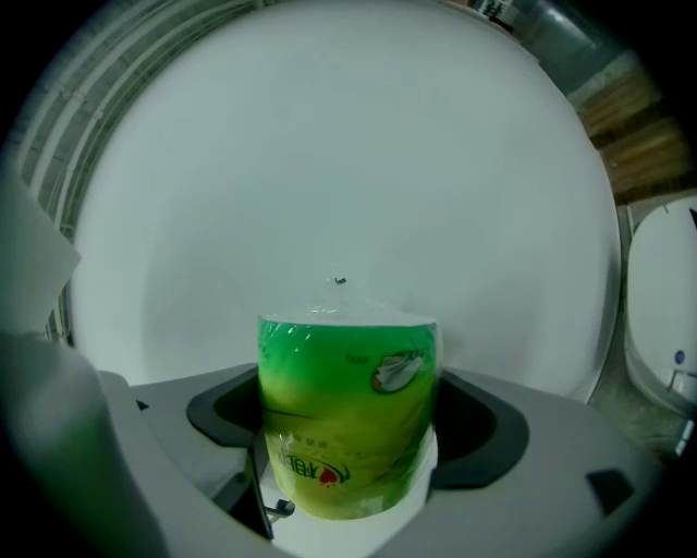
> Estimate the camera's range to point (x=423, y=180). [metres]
I'd say 0.144 metres.
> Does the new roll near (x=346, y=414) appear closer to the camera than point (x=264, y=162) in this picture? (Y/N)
Y.
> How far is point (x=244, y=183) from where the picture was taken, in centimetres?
Around 14.1 centimetres.
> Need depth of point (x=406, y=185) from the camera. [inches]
Estimated at 5.7 inches.
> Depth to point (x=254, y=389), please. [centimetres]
It's about 7.8 centimetres away.
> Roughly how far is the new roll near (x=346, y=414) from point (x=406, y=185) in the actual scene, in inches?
Around 7.3 inches.
